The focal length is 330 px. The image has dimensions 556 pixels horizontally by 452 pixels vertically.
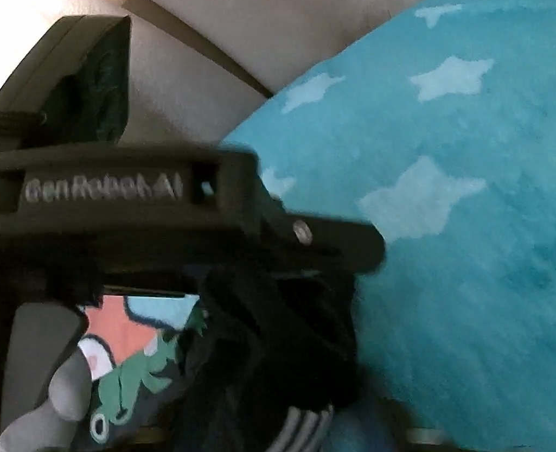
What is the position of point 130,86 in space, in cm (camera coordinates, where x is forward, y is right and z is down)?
(31.4, -15.7, -15.6)

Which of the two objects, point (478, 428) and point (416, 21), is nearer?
point (478, 428)

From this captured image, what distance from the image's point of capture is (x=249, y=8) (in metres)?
0.296

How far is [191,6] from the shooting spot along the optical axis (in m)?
0.278

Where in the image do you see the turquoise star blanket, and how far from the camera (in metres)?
[532,258], 0.111 metres

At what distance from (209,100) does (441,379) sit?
34.8 cm

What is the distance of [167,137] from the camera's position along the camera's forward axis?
374 mm

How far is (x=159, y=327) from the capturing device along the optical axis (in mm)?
263

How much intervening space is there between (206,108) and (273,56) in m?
0.095

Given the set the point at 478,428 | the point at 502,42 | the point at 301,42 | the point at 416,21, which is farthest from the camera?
the point at 301,42

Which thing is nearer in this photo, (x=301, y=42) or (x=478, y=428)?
(x=478, y=428)

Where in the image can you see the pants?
(266, 399)

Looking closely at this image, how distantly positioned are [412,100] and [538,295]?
0.510 feet

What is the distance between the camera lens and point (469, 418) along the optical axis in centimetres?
9.6

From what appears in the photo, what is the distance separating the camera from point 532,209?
0.120 meters

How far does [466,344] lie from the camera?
0.113 metres

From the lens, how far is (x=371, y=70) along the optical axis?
0.259 metres

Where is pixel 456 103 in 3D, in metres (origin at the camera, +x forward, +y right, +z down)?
(0.181, 0.111, -0.083)

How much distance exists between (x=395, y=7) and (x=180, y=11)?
0.754 ft
